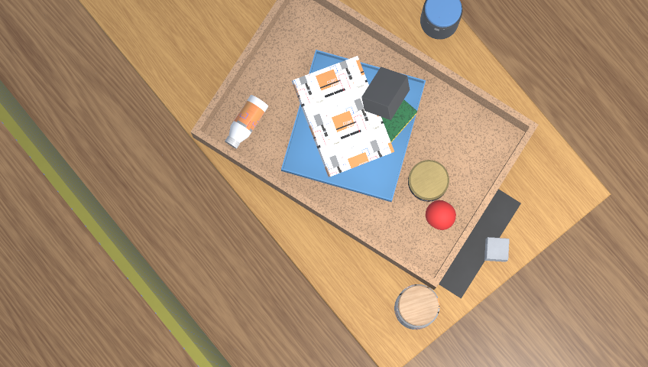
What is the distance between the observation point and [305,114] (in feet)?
11.555

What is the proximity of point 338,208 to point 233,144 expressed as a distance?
0.257 metres

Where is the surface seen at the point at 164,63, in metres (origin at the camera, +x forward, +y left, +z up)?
(3.627, 0.339, 0.256)

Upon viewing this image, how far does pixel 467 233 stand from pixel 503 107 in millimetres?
274

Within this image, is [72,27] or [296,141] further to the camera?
[72,27]

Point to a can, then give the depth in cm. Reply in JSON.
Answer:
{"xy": [428, 180], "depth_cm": 355.8}

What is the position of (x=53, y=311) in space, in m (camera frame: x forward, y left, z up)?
(4.353, 0.689, -0.326)

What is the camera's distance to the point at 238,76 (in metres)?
3.585

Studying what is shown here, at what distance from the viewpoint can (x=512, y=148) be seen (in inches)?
141.86

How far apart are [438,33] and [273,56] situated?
13.93 inches

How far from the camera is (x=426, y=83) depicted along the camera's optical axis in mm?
3621

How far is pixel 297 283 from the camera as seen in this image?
4365mm

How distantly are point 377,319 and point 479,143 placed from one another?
430mm

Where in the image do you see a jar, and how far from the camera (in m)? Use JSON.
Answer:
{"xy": [441, 17], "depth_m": 3.520}

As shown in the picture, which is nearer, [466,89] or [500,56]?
[466,89]

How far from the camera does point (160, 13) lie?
143.36 inches

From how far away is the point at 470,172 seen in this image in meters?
3.596

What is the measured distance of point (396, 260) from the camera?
11.479 feet
